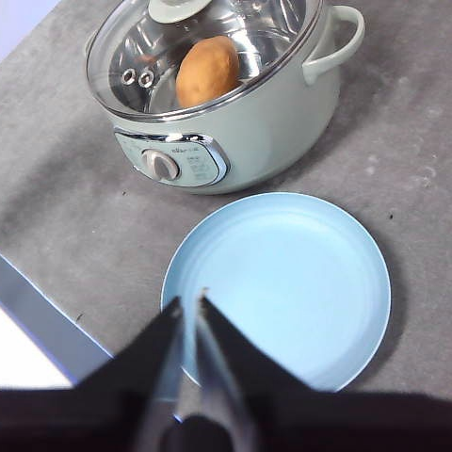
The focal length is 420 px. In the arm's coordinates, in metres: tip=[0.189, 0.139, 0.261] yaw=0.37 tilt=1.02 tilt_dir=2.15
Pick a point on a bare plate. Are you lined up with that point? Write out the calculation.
Bare plate: pixel (332, 236)
Spot straight below the gripper: (290, 437)
Gap right in the image ≈ 0.063 m
Gap up in the image ≈ 0.161 m
Image right, in the arm's axes = (cos(yaw), sin(yaw)) = (cos(0.37), sin(0.37)) = (0.932, 0.362)
Image up, in the arm's axes = (-sin(yaw), cos(yaw)) = (-0.362, 0.932)
Move = gap right × image right + gap up × image up = 0.063 × (0.932, 0.362) + 0.161 × (-0.362, 0.932) = (0.000, 0.173) m
New position = tip + move = (0.189, 0.139) + (0.000, 0.173) = (0.189, 0.312) m
Length of the move = √(0.000² + 0.173²) = 0.173 m
Lined up (within 0.02 m)? 0.173 ≥ 0.02, so no
